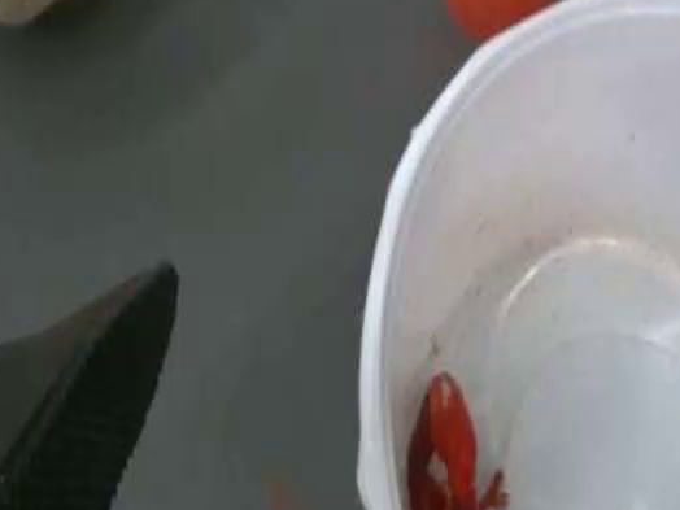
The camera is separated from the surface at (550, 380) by 25 cm.
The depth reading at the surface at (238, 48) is 31 cm.
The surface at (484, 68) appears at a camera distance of 19 cm.
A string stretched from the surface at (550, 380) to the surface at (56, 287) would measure 20 cm.
